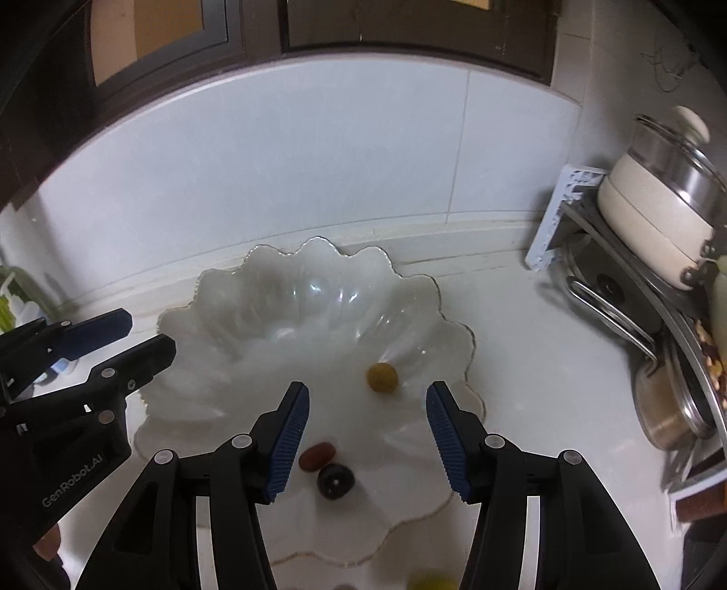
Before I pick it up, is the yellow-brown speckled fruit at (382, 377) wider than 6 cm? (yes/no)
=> no
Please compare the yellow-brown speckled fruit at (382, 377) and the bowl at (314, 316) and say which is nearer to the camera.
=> the yellow-brown speckled fruit
